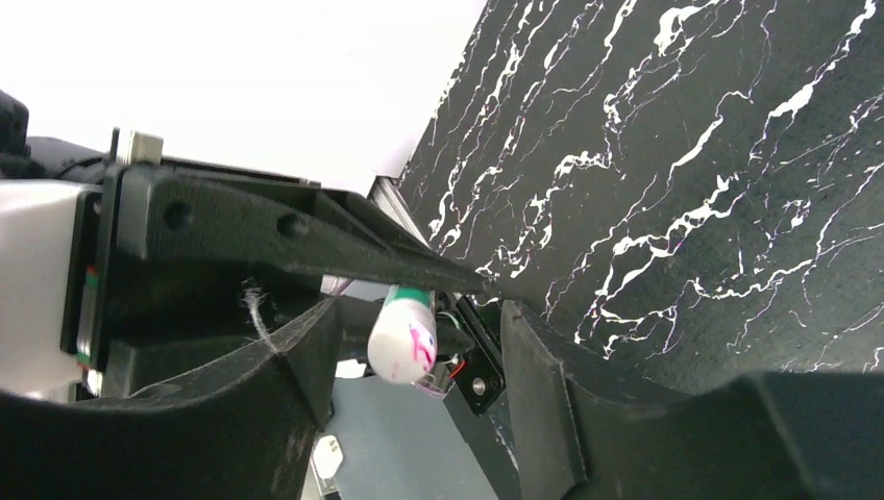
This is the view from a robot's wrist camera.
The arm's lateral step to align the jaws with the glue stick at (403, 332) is 4 mm to the left.
